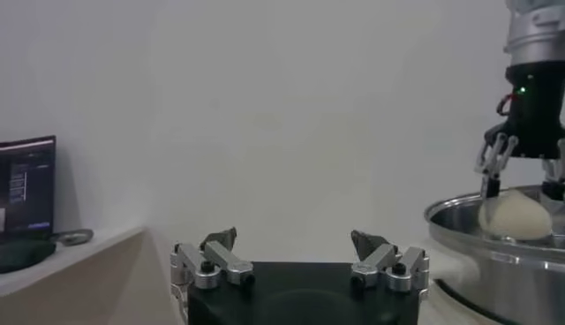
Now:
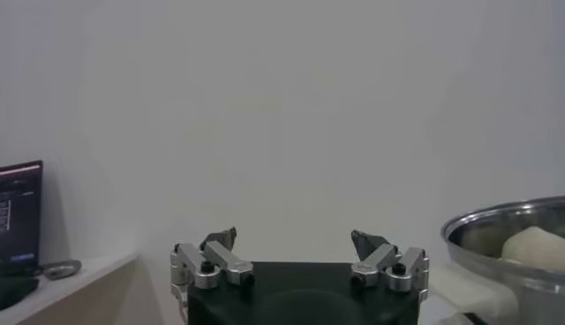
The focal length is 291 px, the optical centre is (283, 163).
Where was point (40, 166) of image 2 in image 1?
[53, 141]
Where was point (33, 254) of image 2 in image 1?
[49, 223]
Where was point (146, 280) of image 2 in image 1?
[153, 250]
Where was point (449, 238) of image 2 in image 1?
[431, 219]
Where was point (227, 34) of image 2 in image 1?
[233, 17]
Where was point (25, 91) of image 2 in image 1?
[37, 67]
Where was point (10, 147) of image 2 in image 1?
[24, 122]
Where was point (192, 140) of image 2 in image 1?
[198, 120]
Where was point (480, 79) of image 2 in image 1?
[480, 69]
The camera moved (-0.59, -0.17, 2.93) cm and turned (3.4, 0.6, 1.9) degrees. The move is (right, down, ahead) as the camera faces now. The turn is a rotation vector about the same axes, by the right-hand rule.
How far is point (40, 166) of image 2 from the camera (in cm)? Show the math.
In image 1: (53, 141)
Lens distortion: small
Without the rotation = (53, 141) rotated by (-3.4, -0.6, -1.9) degrees = (48, 166)
Disparity in x = 48 - 40 = 8 px, too small to triangulate
Estimated depth ≈ 66.4 cm
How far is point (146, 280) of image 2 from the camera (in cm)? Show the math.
In image 1: (153, 250)
Lens distortion: small
Without the rotation = (153, 250) rotated by (-3.4, -0.6, -1.9) degrees = (150, 274)
Disparity in y = 274 - 280 = -6 px, too small to triangulate
Estimated depth ≈ 67.5 cm
